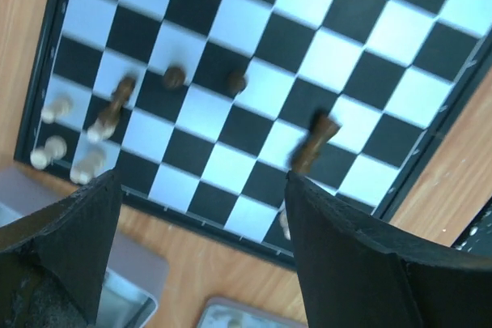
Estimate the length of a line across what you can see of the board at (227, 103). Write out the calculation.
True span ≈ 33.8 cm
Edges: (26, 103), (464, 103)
Apparent span = 464 - 26 = 438 px
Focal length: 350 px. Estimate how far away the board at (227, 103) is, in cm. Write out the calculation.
Depth = focal length * true span / apparent span = 350 * 33.8 / 438 = 27.0 cm
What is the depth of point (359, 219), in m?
0.095
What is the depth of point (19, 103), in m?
0.311
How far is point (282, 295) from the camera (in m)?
0.346
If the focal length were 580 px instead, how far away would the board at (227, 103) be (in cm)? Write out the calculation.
Depth = focal length * true span / apparent span = 580 * 33.8 / 438 = 44.8 cm
